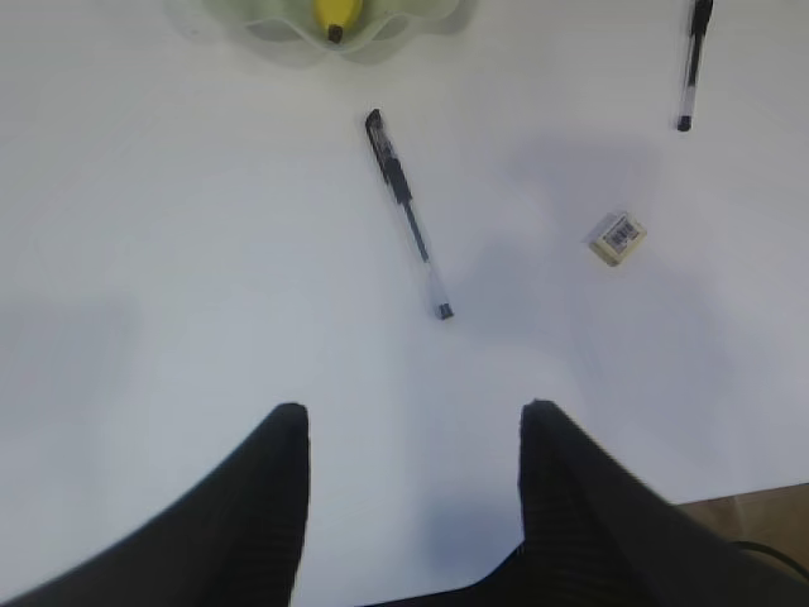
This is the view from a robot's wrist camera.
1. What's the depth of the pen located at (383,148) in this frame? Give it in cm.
Somewhere near 42.0 centimeters.
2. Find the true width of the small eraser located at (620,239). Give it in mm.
It's about 35 millimeters across.
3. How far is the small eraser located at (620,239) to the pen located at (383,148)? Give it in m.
Somewhere around 0.170 meters.
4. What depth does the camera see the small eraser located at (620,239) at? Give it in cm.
Maybe 41.8 centimeters.
